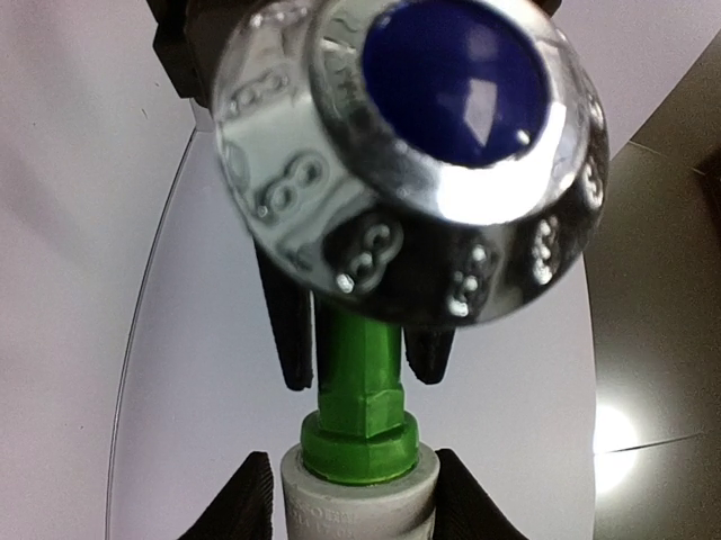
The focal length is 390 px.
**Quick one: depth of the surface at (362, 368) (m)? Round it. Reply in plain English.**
The depth is 0.08 m.

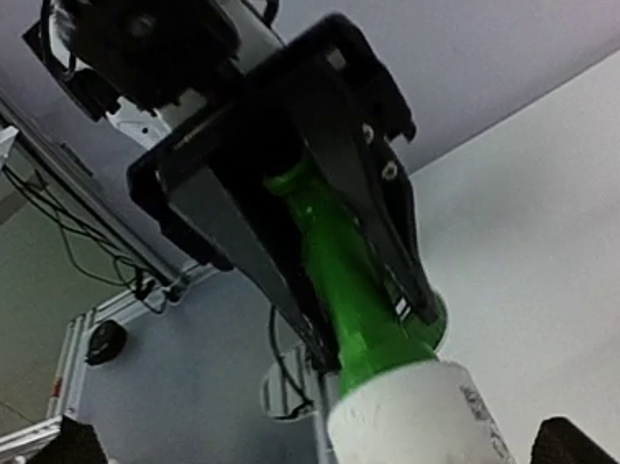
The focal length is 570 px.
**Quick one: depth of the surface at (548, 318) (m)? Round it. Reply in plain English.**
The depth is 0.50 m.

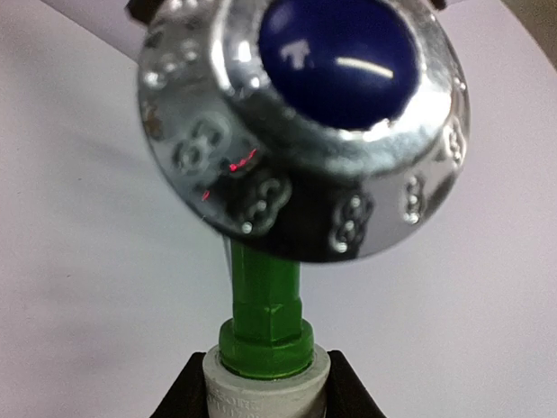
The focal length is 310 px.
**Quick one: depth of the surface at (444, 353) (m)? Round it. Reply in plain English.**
The depth is 0.51 m.

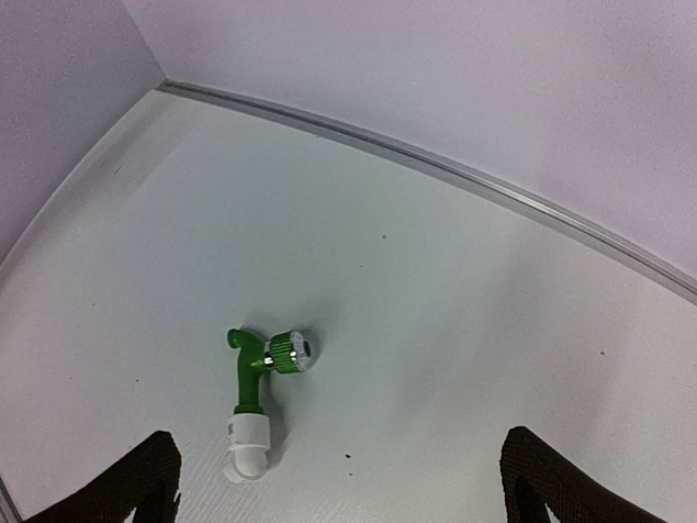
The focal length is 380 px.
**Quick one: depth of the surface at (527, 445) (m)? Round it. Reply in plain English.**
The depth is 0.08 m.

